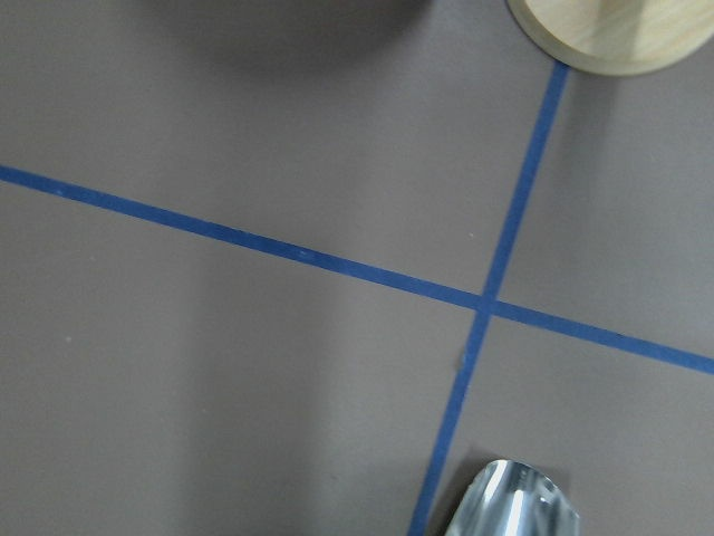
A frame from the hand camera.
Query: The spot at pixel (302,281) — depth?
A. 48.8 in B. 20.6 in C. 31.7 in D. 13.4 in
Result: D.
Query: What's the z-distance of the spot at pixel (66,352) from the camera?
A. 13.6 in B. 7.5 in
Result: A.
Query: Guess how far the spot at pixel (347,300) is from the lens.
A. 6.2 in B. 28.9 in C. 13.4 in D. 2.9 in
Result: C.
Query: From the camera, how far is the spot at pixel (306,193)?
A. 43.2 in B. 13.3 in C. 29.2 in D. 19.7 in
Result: B.
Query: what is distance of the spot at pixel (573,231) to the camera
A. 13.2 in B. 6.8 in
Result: A.
